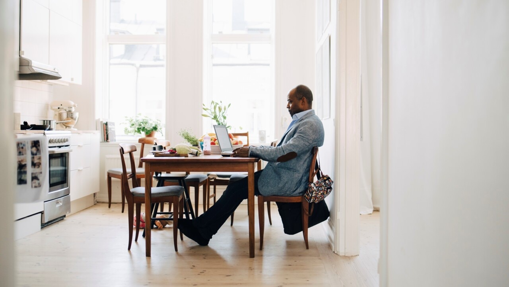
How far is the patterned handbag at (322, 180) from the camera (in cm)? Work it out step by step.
Opposite edges: (319, 162), (305, 199)
True size: about 31.0 cm
Size in the image = sqrt((319 - 305)^2 + (199 - 162)^2) = 40 px
Focal length: about 340 px
Depth = focal length * true size / size in the image = 340 * 31.0 / 40 = 263.5 cm
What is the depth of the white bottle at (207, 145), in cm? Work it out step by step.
Opposite edges: (206, 134), (207, 154)
True size: about 18.3 cm
Size in the image = sqrt((207 - 206)^2 + (154 - 134)^2) = 20 px
Depth = focal length * true size / size in the image = 340 * 18.3 / 20 = 311.1 cm
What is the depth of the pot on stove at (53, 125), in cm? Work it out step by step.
Opposite edges: (39, 120), (70, 121)
True size: about 35.3 cm
Size in the image = sqrt((70 - 39)^2 + (121 - 120)^2) = 31 px
Depth = focal length * true size / size in the image = 340 * 35.3 / 31 = 387.2 cm
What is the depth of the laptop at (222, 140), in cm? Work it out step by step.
Opposite edges: (219, 124), (228, 156)
True size: about 30.8 cm
Size in the image = sqrt((228 - 219)^2 + (156 - 124)^2) = 33 px
Depth = focal length * true size / size in the image = 340 * 30.8 / 33 = 317.3 cm
